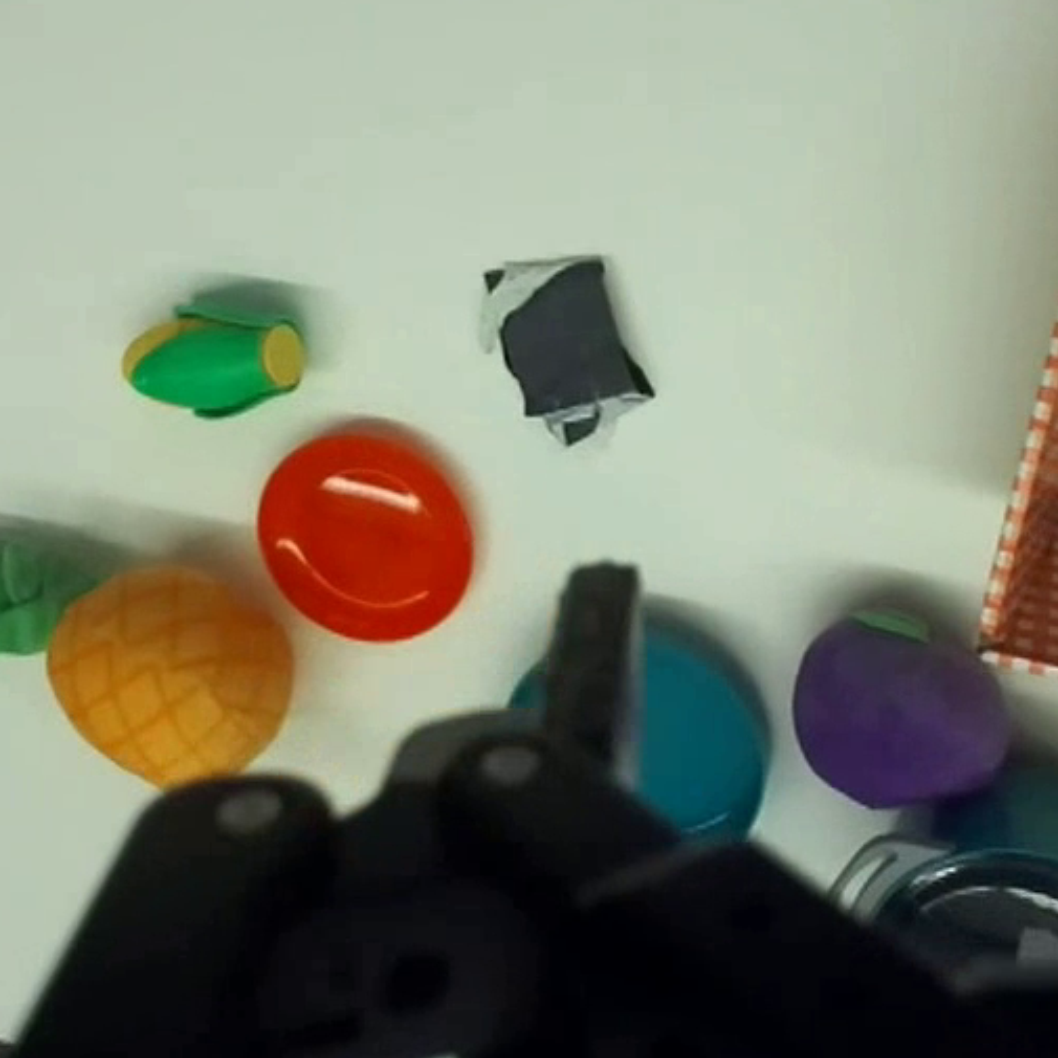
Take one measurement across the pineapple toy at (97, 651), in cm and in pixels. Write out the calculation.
Physical size: about 6.6 cm
Edges: (61, 705), (155, 567)
Size in the image = sqrt((155 - 61)^2 + (705 - 567)^2) = 167 px
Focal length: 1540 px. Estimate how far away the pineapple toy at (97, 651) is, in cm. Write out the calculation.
Depth = focal length * physical size / size in the image = 1540 * 6.6 / 167 = 60.9 cm
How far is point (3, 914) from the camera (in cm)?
79.7
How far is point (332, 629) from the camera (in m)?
0.67
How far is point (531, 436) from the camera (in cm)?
64.2
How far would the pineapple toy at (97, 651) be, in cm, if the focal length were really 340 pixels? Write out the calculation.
Depth = focal length * physical size / size in the image = 340 * 6.6 / 167 = 13.4 cm
